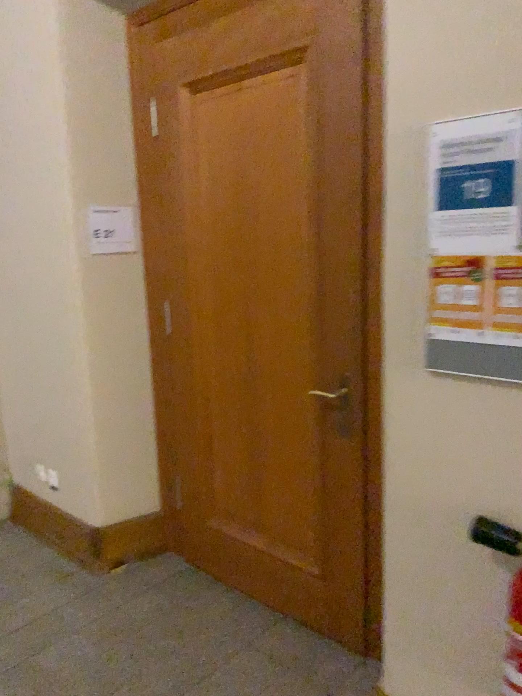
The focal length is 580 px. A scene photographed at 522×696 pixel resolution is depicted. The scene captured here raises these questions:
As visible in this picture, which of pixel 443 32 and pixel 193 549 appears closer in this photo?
pixel 443 32

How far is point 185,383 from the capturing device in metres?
2.69

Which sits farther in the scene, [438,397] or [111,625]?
[111,625]

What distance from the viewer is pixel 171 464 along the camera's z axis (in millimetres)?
2863

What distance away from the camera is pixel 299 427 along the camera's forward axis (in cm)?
225

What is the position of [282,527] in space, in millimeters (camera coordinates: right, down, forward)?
(95, 779, 2400)

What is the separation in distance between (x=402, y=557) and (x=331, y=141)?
1331 millimetres

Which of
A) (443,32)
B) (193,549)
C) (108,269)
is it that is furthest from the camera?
(193,549)

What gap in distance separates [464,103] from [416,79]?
5.9 inches

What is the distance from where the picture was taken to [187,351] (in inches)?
104

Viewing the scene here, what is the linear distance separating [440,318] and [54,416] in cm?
229

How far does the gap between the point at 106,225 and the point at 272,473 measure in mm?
1322

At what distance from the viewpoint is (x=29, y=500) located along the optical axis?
3.34 m

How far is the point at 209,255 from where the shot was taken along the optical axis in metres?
2.44

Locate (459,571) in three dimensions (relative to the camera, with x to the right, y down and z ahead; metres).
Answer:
(0.52, 0.60, 1.51)

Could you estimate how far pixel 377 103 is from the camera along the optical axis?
5.95ft

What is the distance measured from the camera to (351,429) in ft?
6.80

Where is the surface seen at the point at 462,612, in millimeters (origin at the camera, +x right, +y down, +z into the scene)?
(535, 718, 1526)

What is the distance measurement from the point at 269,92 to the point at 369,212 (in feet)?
2.05

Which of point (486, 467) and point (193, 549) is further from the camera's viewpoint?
point (193, 549)

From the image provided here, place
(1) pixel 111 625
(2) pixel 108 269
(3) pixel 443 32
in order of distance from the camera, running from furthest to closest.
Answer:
(2) pixel 108 269 → (1) pixel 111 625 → (3) pixel 443 32

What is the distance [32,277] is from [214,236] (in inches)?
43.3

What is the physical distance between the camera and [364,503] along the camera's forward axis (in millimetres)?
2074
